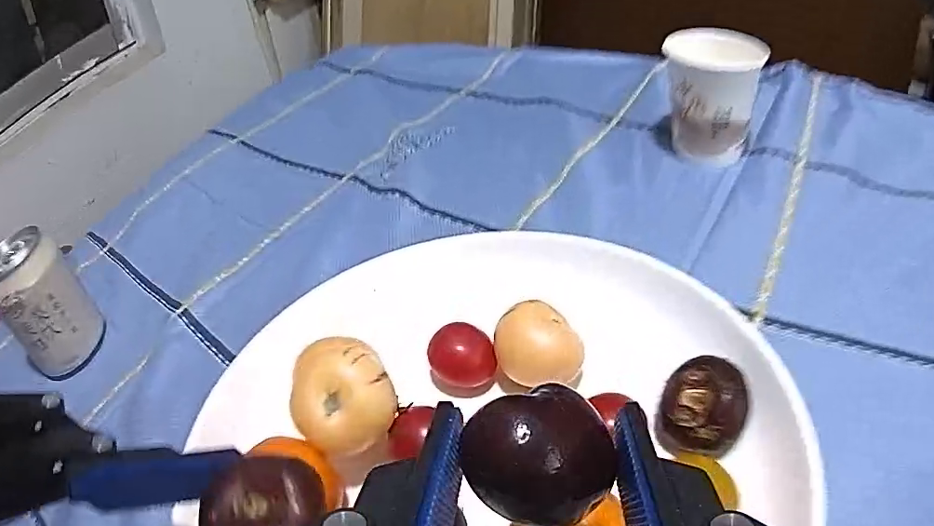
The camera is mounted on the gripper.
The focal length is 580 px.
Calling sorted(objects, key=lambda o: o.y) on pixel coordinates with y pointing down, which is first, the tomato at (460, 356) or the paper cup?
The paper cup
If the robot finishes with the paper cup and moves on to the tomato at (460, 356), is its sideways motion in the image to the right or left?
Left
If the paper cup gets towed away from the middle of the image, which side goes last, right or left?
Left
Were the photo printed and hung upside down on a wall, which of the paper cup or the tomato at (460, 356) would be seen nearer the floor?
The paper cup
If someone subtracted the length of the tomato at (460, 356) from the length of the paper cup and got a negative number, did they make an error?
Yes
